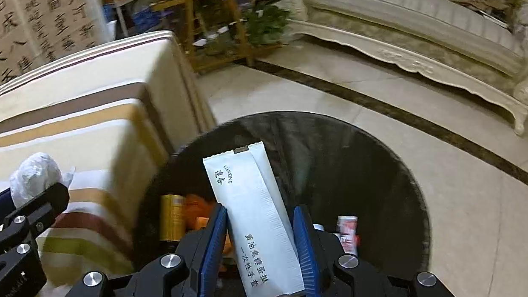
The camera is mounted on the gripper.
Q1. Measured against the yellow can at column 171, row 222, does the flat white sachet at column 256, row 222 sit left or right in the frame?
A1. right

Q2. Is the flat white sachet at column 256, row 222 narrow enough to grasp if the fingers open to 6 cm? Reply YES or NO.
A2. YES

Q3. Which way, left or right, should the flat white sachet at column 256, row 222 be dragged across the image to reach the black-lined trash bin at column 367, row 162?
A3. right

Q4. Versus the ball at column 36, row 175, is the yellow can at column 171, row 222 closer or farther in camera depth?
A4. farther

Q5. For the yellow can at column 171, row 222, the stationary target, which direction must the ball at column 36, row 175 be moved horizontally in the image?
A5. right

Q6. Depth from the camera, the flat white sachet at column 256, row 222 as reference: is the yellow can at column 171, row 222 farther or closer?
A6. farther

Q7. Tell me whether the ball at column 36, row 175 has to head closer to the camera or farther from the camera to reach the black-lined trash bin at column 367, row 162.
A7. farther

